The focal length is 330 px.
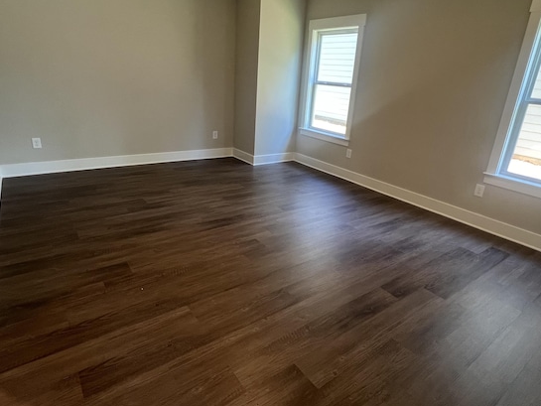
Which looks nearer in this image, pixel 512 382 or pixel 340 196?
pixel 512 382

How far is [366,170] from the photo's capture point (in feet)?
13.9

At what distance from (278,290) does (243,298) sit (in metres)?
0.23

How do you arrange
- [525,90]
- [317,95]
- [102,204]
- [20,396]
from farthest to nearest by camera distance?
[317,95] → [102,204] → [525,90] → [20,396]

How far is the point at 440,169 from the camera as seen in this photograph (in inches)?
135

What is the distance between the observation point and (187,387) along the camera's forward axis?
146 cm

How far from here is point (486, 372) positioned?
158cm

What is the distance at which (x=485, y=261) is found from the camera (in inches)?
101

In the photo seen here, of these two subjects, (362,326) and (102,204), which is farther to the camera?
(102,204)

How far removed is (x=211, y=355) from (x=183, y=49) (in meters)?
4.11

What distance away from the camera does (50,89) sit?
12.5 ft

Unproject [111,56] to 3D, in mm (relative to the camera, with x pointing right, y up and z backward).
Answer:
(-1927, 1792, -4010)

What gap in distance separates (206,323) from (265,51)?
3801 millimetres

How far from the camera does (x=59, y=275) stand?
2.17 m

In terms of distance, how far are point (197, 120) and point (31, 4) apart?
2.18 meters

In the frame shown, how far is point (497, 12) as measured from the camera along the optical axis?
8.91ft

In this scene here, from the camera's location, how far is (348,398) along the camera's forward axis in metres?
1.43

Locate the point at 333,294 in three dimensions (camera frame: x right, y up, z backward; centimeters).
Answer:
(40, -58, -210)

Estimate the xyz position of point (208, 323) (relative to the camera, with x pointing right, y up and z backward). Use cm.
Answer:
(-33, -65, -182)

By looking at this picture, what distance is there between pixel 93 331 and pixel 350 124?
3661 millimetres

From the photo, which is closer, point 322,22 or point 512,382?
point 512,382

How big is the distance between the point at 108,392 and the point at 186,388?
0.31 metres

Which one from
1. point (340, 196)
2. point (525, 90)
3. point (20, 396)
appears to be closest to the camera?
point (20, 396)
